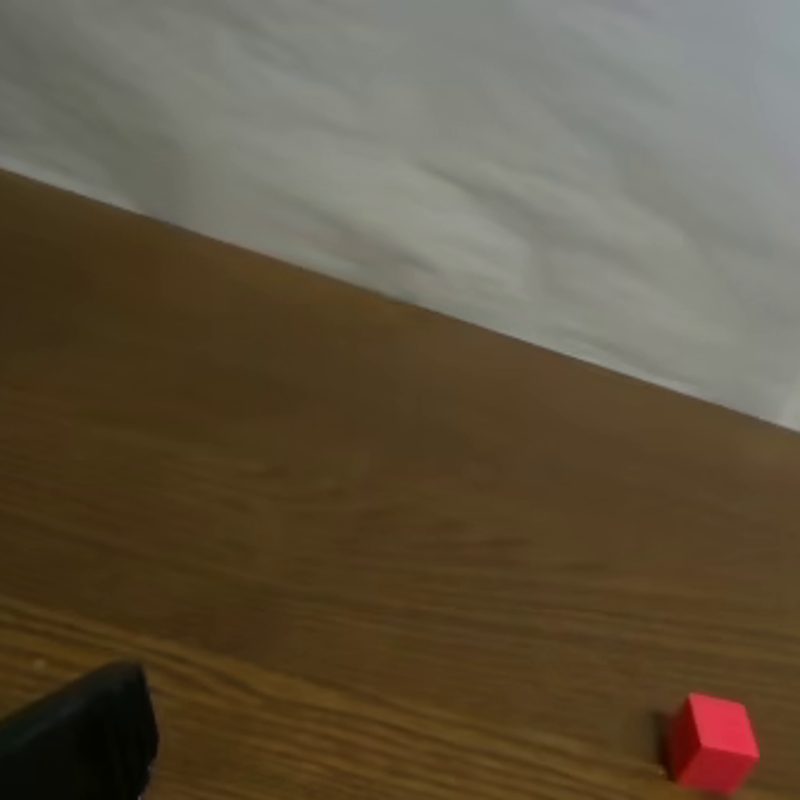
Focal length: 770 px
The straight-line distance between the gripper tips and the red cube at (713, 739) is 0.241 metres.
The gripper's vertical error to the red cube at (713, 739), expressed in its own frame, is 0.172 metres down.
